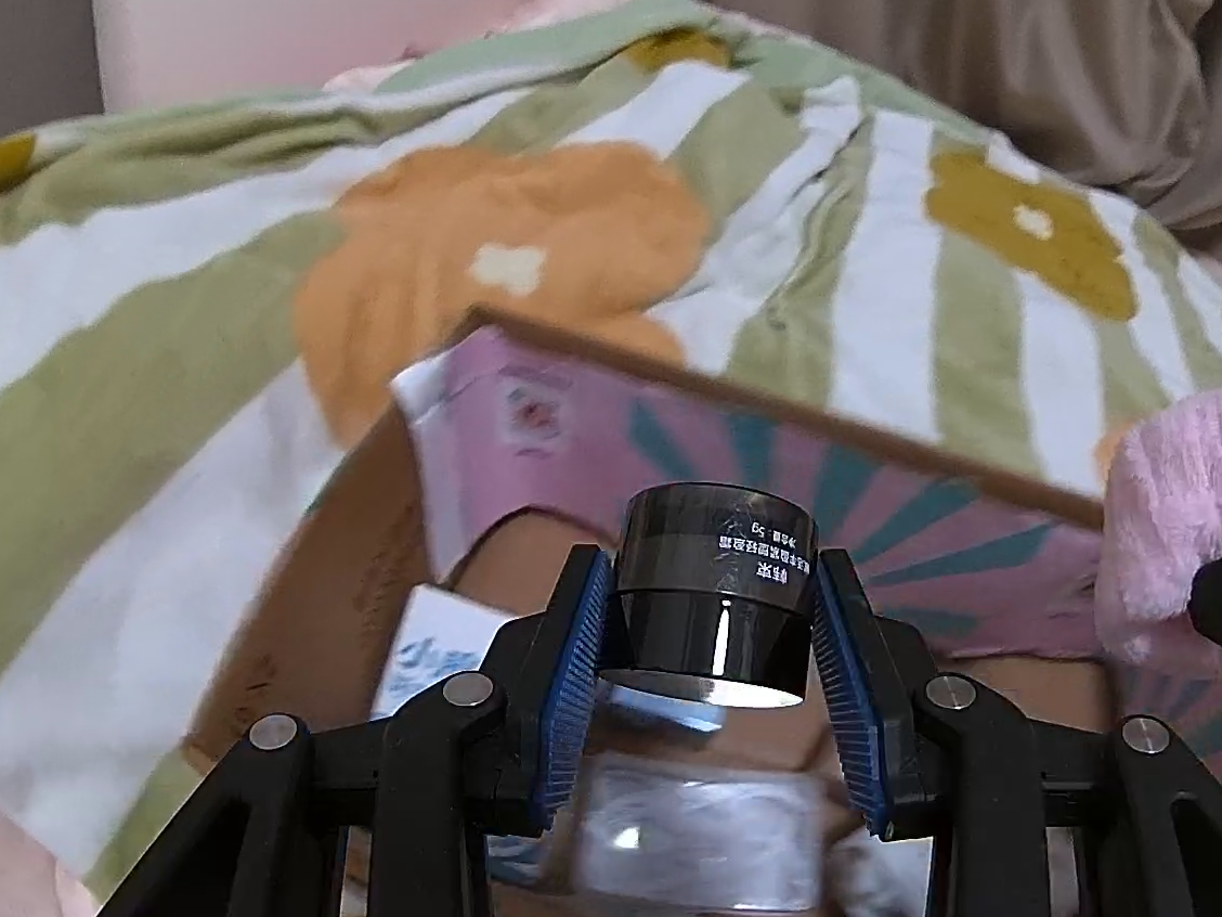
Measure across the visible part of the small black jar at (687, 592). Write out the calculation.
True span ≈ 3.1 cm
Opposite edges: (615, 588), (810, 601)
Span in pixels = √((810 - 615)² + (601 - 588)²) = 195 px
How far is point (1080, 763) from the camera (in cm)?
6.4
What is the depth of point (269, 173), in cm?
30.2
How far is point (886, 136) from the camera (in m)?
0.72
